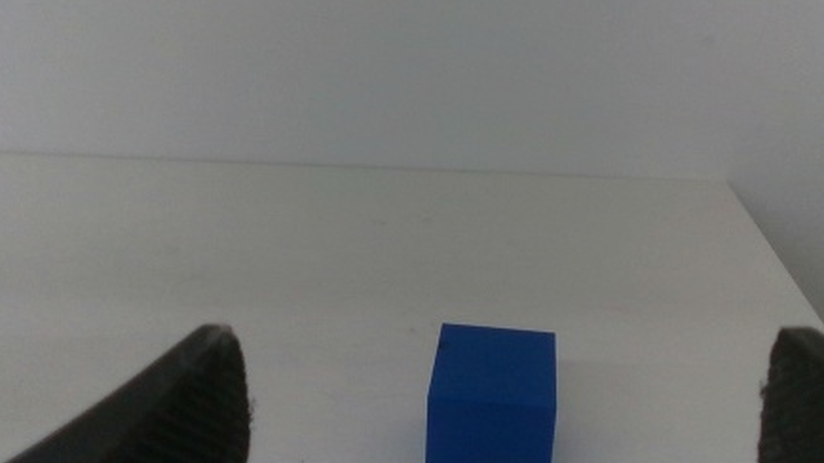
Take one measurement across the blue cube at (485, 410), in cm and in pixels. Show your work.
Physical size ≈ 4.8 cm
Opposite edges: (428, 408), (555, 413)
Size in pixels = √((555 − 428)² + (413 − 408)²) = 127 px
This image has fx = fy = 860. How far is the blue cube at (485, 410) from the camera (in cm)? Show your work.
Depth = focal length × physical size ÷ size in pixels = 860 × 4.8 ÷ 127 = 32.5 cm
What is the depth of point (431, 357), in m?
0.44
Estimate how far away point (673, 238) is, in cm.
57.7
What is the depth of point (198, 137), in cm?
66.0
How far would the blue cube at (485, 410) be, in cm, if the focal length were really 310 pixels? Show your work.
Depth = focal length × physical size ÷ size in pixels = 310 × 4.8 ÷ 127 = 11.7 cm
